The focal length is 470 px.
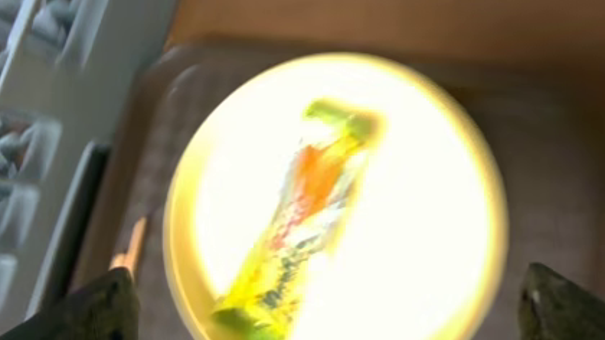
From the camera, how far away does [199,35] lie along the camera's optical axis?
33.2 centimetres

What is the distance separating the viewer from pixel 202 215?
11.51 inches

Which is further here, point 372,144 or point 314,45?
point 314,45

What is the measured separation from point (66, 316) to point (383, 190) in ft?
0.663

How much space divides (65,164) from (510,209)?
0.261 meters

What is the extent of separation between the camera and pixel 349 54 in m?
0.293

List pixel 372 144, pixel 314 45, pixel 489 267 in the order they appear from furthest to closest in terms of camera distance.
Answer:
pixel 314 45 → pixel 372 144 → pixel 489 267

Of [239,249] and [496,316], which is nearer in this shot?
[496,316]

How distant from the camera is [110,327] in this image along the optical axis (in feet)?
0.312

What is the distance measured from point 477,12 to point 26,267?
1.010ft

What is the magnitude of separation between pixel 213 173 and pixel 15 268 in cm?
12.4

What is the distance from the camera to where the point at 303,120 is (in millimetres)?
280

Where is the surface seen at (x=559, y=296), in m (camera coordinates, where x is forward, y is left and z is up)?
(0.090, -0.050, -0.024)

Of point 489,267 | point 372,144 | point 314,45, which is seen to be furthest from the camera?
point 314,45

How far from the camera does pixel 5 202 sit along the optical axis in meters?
0.264

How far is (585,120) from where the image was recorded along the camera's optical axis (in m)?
0.242

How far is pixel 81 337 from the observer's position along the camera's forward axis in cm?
8.9

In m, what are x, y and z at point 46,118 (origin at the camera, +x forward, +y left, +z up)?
(0.272, 0.147, 0.030)

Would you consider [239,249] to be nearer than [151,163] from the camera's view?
Yes

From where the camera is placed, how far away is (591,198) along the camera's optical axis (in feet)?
0.773

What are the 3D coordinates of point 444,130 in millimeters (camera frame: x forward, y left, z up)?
(245, -76, 21)

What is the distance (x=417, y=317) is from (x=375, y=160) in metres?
0.087

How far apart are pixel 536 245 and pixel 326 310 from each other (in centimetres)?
11.8
